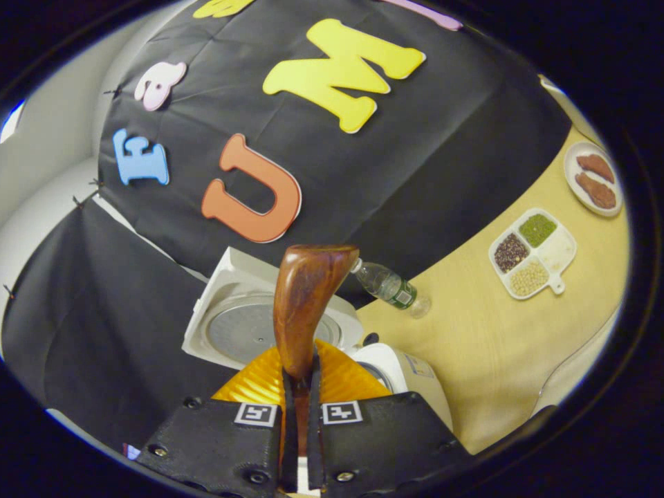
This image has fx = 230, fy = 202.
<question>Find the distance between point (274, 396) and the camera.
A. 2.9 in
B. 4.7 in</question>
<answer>A.</answer>
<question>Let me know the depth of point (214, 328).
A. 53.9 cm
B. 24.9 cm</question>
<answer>B.</answer>
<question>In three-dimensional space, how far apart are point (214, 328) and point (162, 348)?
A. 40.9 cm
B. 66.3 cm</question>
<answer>B.</answer>
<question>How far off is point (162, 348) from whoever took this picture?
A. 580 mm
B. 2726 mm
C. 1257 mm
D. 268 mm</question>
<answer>A.</answer>
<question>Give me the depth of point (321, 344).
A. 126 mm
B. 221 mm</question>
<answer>A.</answer>
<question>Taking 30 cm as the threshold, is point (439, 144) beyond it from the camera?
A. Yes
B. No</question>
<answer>A.</answer>
